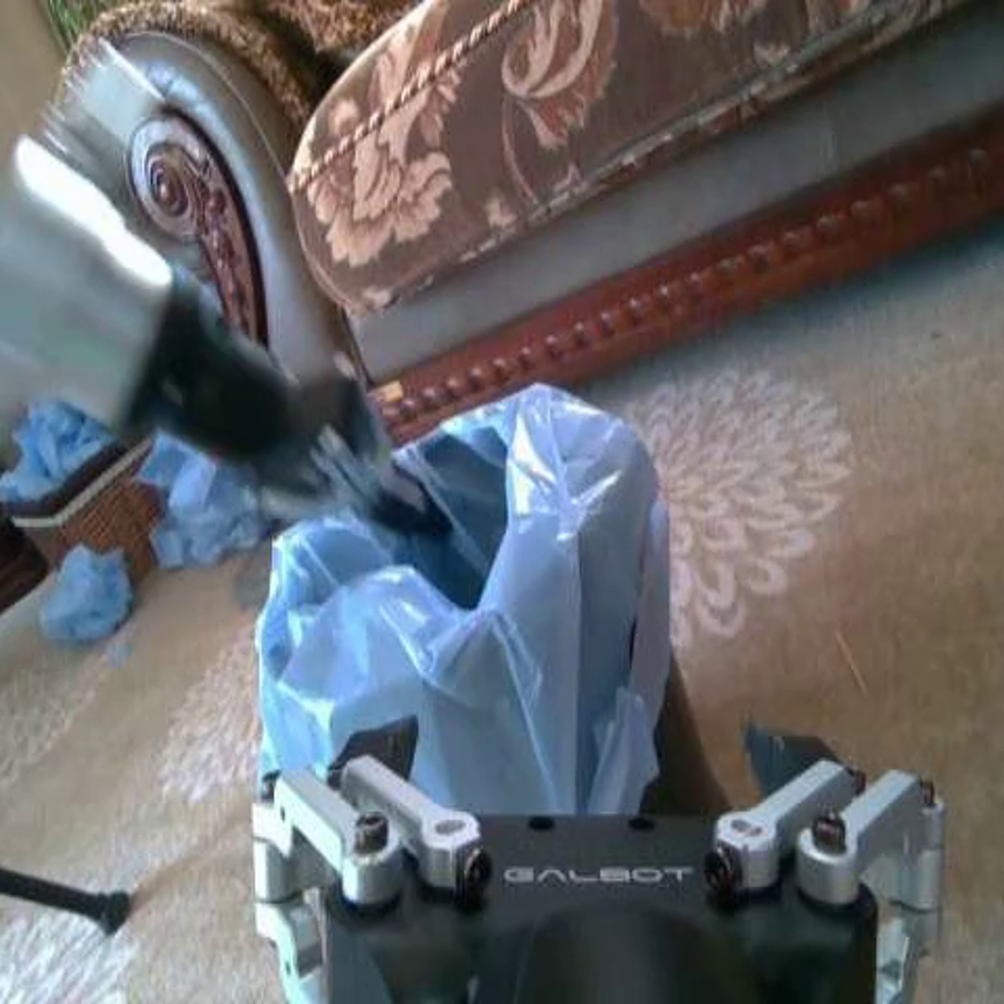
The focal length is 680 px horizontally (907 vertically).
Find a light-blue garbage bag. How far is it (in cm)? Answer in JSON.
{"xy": [513, 632], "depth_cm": 28.6}
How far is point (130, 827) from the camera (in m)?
0.831
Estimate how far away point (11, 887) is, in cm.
67.2
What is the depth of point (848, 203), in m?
0.775
